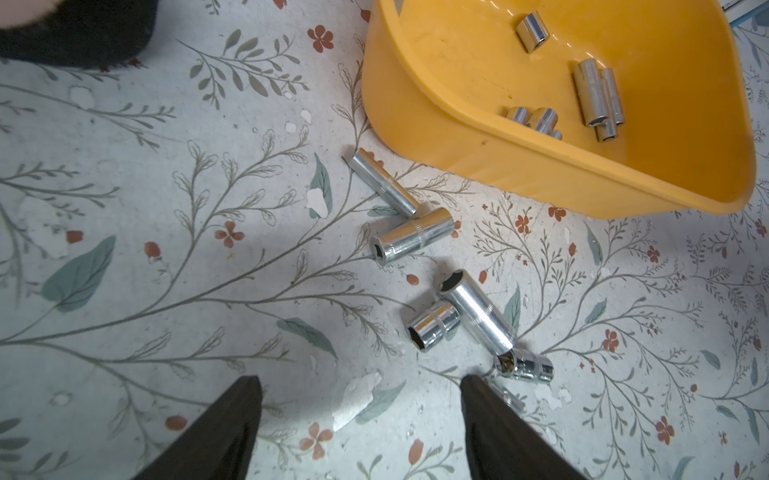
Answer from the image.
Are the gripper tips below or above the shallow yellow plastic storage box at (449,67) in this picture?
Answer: below
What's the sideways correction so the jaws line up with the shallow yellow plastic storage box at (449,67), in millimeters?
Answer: right by 57 millimeters
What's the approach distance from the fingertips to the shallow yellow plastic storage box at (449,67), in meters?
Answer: 0.148 meters
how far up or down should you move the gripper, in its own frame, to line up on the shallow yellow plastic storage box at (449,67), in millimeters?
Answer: up by 102 millimeters
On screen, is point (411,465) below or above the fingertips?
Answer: below
